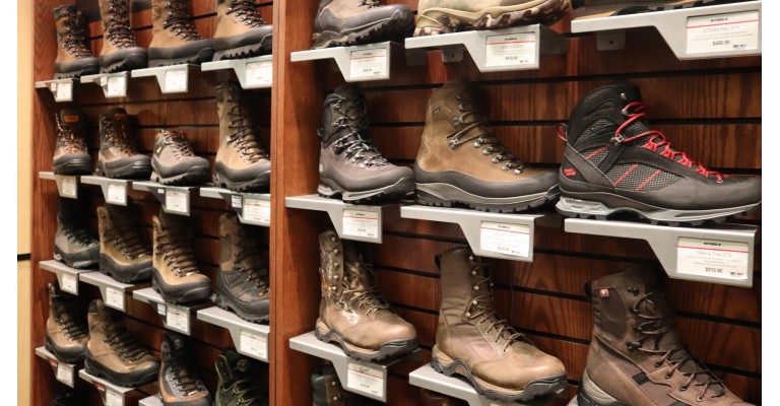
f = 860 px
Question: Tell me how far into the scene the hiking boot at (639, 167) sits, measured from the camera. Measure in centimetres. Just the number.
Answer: 124.0

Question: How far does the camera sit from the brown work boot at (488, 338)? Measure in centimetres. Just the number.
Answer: 142.1

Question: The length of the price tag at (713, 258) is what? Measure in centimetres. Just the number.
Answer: 9.4

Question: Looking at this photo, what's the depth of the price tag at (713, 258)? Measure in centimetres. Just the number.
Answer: 115.5

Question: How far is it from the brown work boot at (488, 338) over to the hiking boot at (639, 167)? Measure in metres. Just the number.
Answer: 0.384

